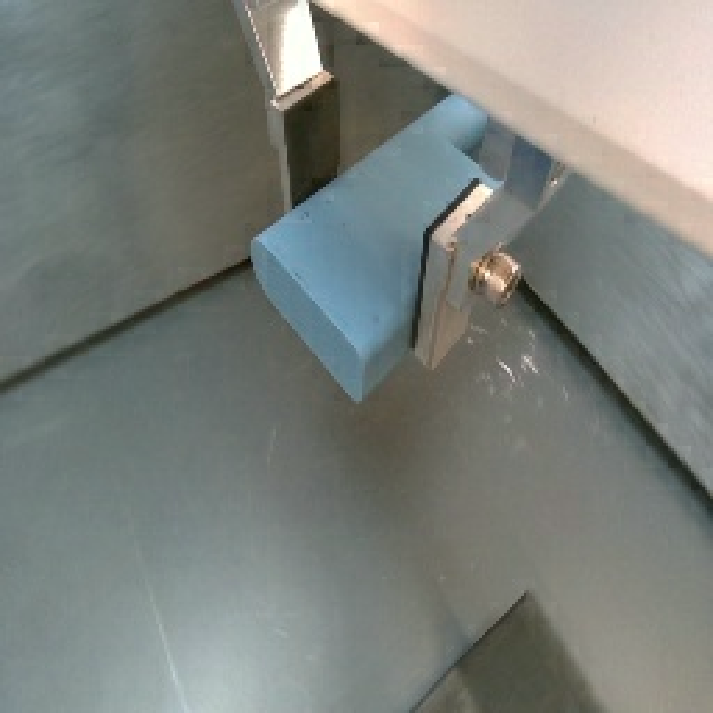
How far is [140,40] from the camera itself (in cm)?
23.5

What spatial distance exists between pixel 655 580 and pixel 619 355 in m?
0.09

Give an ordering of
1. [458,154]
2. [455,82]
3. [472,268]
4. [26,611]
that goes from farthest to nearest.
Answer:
1. [26,611]
2. [458,154]
3. [472,268]
4. [455,82]

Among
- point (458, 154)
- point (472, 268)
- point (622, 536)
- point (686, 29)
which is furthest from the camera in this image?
point (622, 536)

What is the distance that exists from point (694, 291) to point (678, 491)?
0.08 metres

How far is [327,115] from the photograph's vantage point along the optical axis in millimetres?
142

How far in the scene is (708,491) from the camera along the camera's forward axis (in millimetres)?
219

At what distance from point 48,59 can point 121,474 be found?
0.534 ft

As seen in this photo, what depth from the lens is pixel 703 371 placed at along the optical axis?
0.733ft

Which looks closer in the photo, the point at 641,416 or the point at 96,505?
the point at 96,505

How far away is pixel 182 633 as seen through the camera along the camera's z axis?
0.616 feet

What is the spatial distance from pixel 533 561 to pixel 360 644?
8.9 cm

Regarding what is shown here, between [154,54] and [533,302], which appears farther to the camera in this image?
[533,302]

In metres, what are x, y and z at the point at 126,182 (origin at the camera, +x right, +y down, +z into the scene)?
(-0.124, -0.073, 0.241)

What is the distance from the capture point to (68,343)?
0.24m

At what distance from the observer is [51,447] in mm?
222

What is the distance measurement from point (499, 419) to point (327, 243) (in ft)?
0.49

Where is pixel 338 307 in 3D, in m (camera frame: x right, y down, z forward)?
(-0.003, -0.010, 0.124)

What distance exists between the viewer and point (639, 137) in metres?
0.06

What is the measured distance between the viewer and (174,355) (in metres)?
0.25

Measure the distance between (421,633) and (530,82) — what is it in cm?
17.7

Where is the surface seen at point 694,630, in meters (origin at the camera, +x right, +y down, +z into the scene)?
(0.160, 0.095, 0.199)
